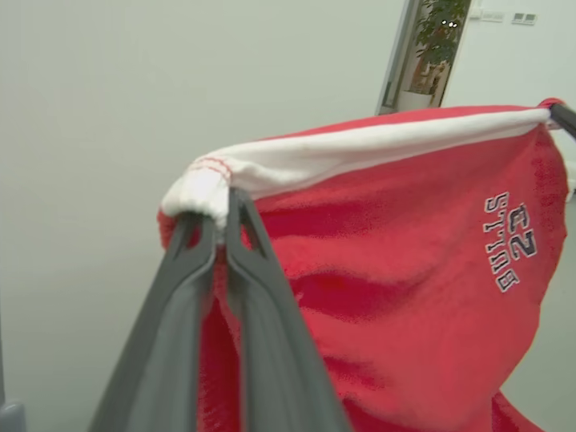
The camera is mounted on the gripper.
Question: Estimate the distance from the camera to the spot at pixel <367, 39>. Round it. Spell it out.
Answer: ninety-seven centimetres

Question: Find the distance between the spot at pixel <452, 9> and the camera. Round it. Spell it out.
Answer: four hundred four centimetres

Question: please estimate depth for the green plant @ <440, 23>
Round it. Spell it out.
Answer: four hundred sixteen centimetres

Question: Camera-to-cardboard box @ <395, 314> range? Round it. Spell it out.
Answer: not in this picture

